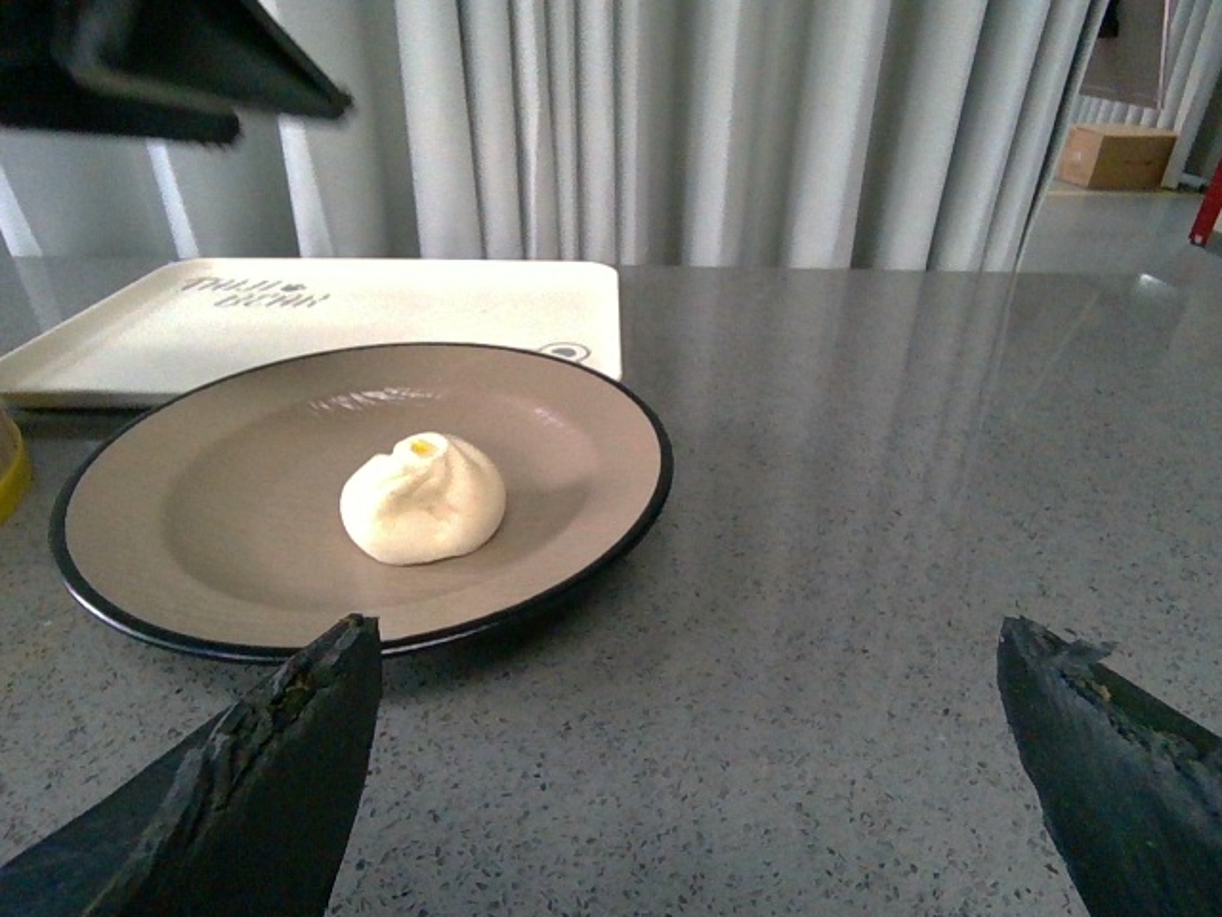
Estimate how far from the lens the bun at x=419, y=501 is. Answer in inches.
Looking through the camera, the bun at x=419, y=501 is about 10.4 inches away.

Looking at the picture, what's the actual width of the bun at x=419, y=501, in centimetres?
The real width of the bun at x=419, y=501 is roughly 6.0 centimetres.

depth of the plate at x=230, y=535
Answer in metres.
The plate at x=230, y=535 is at a depth of 0.293 metres.

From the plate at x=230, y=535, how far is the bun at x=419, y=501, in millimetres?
The segment joining the plate at x=230, y=535 and the bun at x=419, y=501 has a length of 88 millimetres.

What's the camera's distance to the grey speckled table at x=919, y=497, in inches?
The grey speckled table at x=919, y=497 sits 14.4 inches from the camera.

